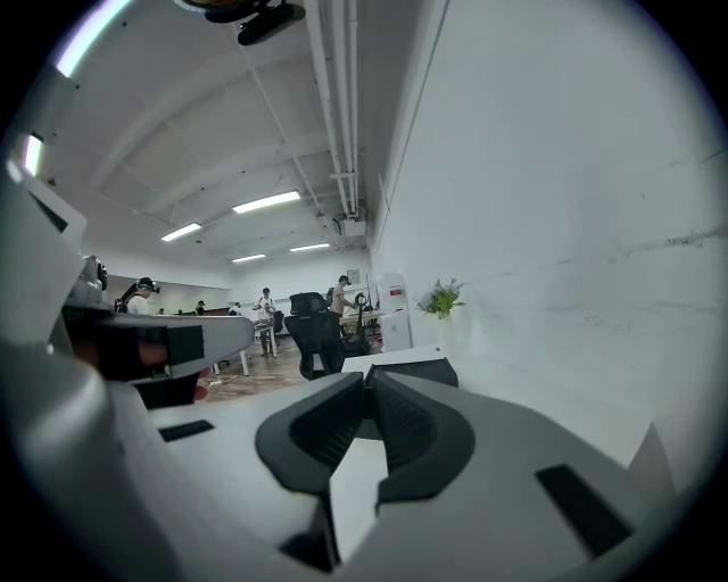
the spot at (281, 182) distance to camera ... 288 cm
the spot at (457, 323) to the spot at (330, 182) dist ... 363 cm
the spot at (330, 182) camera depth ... 323 cm
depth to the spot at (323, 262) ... 490 cm
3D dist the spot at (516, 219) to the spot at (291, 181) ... 372 cm
